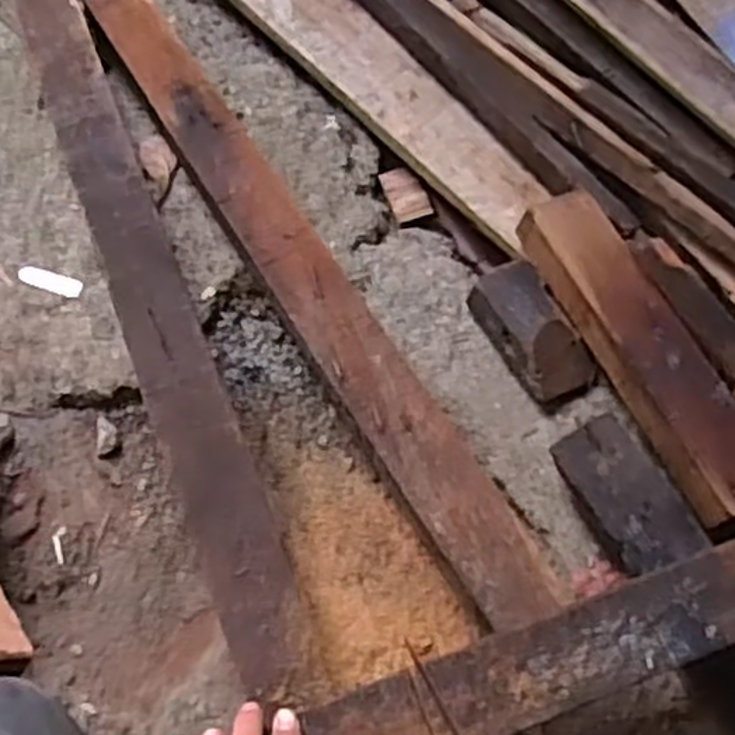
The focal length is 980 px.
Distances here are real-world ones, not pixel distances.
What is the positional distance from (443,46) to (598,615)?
0.529 meters

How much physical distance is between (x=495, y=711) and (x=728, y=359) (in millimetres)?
336

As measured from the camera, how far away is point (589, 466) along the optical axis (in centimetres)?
76.3

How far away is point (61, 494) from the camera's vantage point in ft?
2.704

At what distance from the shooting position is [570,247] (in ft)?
2.645

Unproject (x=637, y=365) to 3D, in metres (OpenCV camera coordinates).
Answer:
(0.211, -0.002, 0.778)

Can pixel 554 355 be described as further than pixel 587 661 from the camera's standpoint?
Yes

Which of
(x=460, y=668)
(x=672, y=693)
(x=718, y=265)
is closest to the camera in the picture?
(x=460, y=668)

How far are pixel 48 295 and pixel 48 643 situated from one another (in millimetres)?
299

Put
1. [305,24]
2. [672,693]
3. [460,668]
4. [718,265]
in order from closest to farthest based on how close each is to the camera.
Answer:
[460,668] < [672,693] < [718,265] < [305,24]

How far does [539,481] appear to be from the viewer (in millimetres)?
805

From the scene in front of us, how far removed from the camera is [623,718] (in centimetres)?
74.3

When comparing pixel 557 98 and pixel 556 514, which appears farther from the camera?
pixel 557 98

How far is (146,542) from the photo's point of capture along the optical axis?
0.813 metres

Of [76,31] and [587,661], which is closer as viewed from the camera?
[587,661]

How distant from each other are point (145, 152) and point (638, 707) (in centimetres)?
63.4

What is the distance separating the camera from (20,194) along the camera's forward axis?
91.3 cm

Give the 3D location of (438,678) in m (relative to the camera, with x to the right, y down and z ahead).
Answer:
(0.044, 0.194, 0.630)

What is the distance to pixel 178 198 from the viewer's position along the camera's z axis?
2.979 feet

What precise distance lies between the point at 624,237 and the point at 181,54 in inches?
17.58

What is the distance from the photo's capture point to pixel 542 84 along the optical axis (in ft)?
2.903

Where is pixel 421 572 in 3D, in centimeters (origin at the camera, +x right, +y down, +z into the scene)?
(4.2, 16.0, 78.2)

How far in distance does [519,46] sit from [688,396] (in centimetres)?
35.9
